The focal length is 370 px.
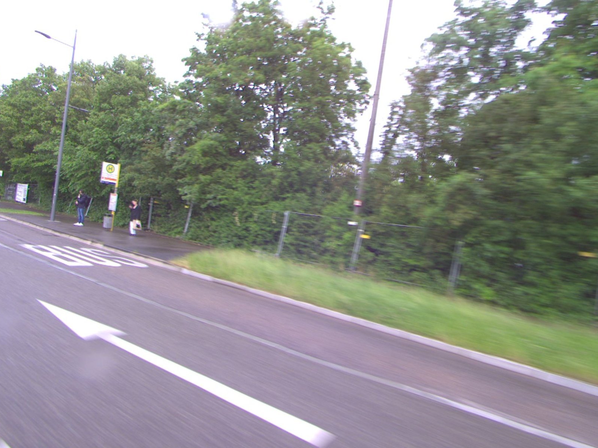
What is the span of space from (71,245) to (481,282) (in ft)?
44.8

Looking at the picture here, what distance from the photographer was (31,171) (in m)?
33.8

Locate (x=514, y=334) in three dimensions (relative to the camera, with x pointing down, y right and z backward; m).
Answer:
(1.75, 3.55, -5.89)

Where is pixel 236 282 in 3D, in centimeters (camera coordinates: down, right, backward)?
(140, -154, -925)

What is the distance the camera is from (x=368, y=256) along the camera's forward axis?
12.9 meters

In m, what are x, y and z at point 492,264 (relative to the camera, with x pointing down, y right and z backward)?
(1.13, 5.65, -10.54)

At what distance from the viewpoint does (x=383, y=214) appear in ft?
42.6

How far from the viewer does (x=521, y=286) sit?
958 centimetres

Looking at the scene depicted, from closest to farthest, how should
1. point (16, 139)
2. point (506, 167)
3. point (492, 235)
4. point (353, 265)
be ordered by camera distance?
point (506, 167) → point (492, 235) → point (353, 265) → point (16, 139)

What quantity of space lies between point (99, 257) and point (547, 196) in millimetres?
12408

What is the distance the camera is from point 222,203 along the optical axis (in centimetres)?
1617

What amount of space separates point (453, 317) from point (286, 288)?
12.2ft

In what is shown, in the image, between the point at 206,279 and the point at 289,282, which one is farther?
the point at 206,279

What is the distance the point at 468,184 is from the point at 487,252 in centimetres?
191

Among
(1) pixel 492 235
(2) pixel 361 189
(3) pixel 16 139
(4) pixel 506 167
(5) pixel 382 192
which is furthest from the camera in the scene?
(3) pixel 16 139

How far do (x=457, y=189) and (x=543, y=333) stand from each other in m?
5.06

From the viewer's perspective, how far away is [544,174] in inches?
350

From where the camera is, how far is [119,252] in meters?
12.8

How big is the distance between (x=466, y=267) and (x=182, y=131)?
14692 mm

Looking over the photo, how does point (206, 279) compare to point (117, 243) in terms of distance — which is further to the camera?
point (117, 243)

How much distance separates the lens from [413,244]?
11.9 m

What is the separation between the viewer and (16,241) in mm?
12348

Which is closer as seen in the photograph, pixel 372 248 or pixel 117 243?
pixel 372 248
